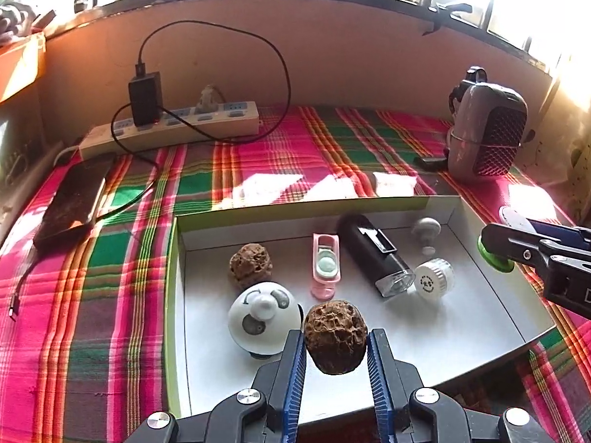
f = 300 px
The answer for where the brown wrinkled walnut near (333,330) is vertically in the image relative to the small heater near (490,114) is down.
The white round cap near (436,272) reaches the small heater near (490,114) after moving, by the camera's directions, 11 cm to the right, 17 cm up and 8 cm forward.
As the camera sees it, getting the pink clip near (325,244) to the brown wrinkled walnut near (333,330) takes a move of 1 cm to the right, 4 cm down and 10 cm back.
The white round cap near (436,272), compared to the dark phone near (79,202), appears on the right side in the image.
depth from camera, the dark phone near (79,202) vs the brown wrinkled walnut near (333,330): farther
